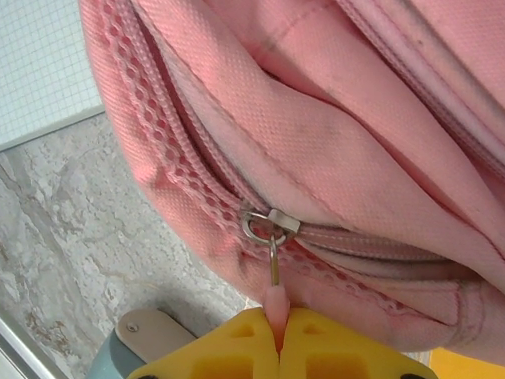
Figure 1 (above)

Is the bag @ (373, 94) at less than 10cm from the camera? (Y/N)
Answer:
Y
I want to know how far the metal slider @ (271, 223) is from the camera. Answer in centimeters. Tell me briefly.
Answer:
The camera is 8.7cm from the metal slider @ (271, 223).
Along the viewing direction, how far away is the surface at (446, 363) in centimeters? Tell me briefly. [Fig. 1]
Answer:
Roughly 15.9cm.
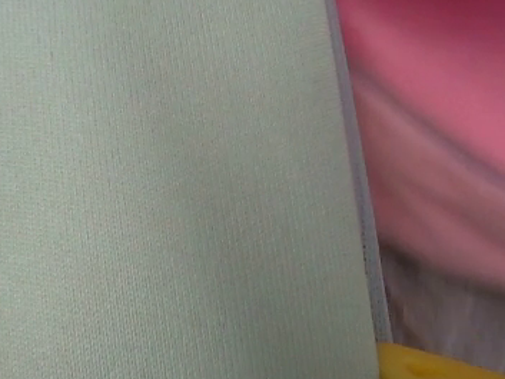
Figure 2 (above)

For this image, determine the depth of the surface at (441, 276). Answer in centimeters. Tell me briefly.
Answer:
Approximately 24.6cm.
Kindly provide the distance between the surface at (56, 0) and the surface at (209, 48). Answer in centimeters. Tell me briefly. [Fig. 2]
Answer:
Roughly 2.1cm.
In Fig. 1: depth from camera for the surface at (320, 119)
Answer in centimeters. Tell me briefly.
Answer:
7.5cm.
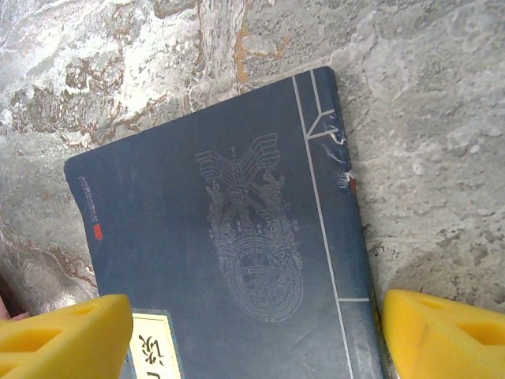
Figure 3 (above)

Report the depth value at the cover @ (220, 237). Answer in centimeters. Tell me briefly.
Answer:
I'd estimate 11.2cm.
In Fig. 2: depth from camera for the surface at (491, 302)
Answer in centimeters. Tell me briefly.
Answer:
24.9cm.
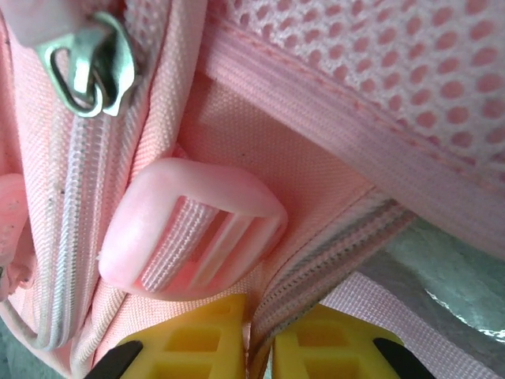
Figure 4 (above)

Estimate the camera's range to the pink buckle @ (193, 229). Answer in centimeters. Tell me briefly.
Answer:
Maybe 7.0cm.
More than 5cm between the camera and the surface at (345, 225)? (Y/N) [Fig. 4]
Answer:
Y
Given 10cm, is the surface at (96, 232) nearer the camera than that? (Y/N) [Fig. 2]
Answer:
Y
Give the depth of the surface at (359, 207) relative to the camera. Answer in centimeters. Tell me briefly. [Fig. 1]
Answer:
The surface at (359, 207) sits about 7.7cm away.
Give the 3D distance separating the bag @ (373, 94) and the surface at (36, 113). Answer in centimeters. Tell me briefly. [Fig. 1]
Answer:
21.6cm
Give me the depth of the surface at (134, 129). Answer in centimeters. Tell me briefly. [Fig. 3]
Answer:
14.3cm or so.
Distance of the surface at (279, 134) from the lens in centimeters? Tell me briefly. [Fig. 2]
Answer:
7.6cm, roughly.
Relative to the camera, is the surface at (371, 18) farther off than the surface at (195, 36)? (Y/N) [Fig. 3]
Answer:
N
